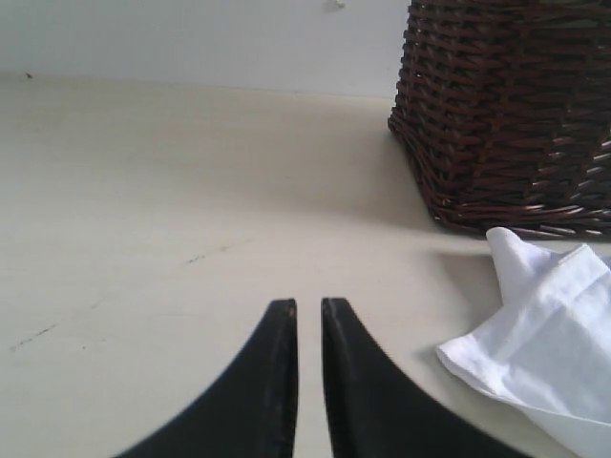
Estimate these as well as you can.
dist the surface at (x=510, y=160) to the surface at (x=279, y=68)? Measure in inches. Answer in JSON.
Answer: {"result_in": 15.6}
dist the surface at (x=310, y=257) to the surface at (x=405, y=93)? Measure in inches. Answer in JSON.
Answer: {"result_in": 10.0}
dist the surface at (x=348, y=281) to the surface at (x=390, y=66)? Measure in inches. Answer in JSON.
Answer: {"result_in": 16.9}
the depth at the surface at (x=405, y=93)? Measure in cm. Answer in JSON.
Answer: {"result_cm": 53.2}
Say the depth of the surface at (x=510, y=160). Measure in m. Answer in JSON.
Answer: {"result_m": 0.371}
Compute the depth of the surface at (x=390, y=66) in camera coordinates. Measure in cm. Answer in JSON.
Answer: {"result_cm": 68.5}
